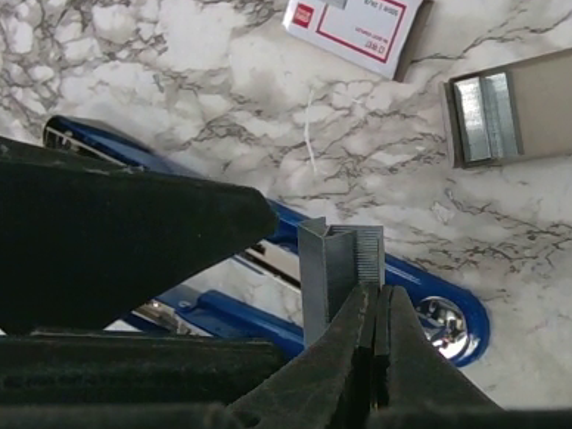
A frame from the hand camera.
Would you say point (x=384, y=183) or point (x=559, y=186) is farther from the camera?
point (x=384, y=183)

Estimate how far point (x=356, y=358) lies from point (x=384, y=183) in the physical scene. (in centimeters) Just the number.
21.2

Estimate the distance from the camera to point (x=106, y=118). (in centimeters) Just the number.
42.1

In this image, which is closer: point (x=220, y=332) or point (x=356, y=358)?
point (x=356, y=358)

Tell me the distance from the viewpoint to point (x=277, y=61). (in centimeters) Just the number.
33.6

distance point (x=106, y=118) and point (x=277, y=61)
(in centimeters) Just the number.
13.6

camera to point (x=143, y=62) distance pls
(in centimeters) Just the number.
39.7

